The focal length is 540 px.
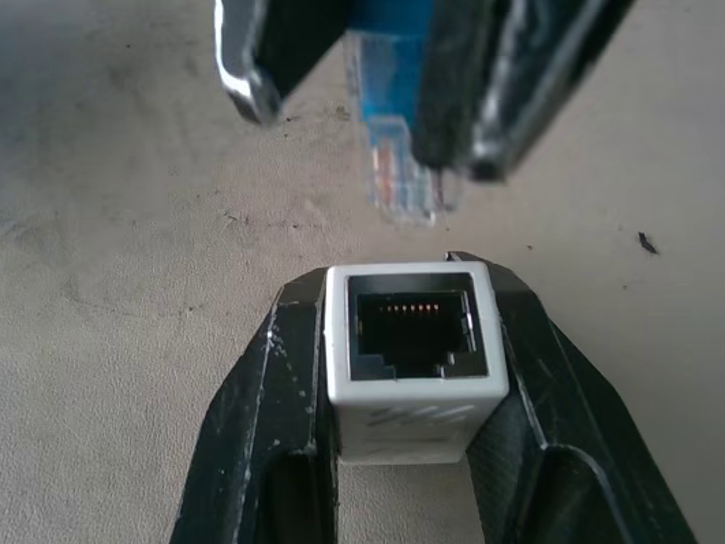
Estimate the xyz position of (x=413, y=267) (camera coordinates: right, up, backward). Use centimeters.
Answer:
(0.7, 0.1, -7.8)

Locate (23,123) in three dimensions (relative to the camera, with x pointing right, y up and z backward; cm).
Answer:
(-8.4, 3.7, -12.9)

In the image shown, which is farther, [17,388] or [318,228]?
[318,228]

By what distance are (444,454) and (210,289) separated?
0.055m

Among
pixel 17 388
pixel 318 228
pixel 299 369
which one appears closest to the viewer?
pixel 299 369

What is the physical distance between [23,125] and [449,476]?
0.416 feet

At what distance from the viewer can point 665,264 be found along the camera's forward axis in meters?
0.113

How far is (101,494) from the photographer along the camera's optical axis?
0.287 feet

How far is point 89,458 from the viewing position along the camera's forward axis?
0.296 ft

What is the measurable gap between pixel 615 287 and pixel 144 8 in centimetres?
14.9

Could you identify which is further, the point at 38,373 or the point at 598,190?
the point at 598,190

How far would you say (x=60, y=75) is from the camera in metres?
0.138

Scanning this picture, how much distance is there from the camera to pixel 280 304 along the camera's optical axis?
83mm

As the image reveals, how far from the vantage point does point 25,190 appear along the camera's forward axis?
118 millimetres

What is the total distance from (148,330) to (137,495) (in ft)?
0.099

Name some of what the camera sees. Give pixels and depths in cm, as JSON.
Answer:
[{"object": "white coupler", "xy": [414, 342], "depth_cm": 7.7}]

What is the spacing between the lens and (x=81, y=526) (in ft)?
0.279

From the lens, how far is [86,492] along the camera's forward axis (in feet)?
0.287
